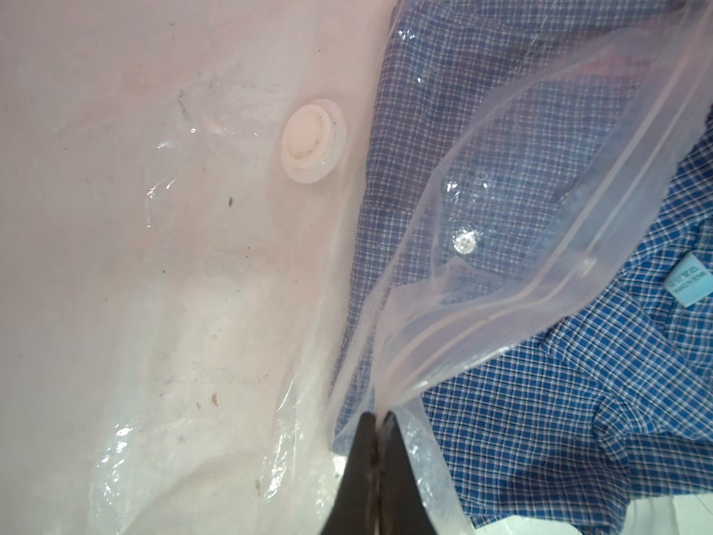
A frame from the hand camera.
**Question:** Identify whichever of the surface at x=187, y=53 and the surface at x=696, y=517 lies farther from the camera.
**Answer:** The surface at x=187, y=53 is the more distant one.

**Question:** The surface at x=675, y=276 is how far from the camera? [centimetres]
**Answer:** Roughly 14.5 centimetres.

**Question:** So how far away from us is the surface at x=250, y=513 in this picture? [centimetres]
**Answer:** Around 21.0 centimetres.

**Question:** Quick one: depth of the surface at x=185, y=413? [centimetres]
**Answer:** Estimated at 21.6 centimetres.

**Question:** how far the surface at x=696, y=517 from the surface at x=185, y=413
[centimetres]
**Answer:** It's about 32.6 centimetres.

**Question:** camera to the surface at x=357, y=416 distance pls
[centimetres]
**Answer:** Its depth is about 19.5 centimetres.

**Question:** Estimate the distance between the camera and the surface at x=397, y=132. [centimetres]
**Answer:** It's 20.1 centimetres away.

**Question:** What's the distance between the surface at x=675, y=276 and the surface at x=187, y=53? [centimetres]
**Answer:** Estimated: 33.6 centimetres.

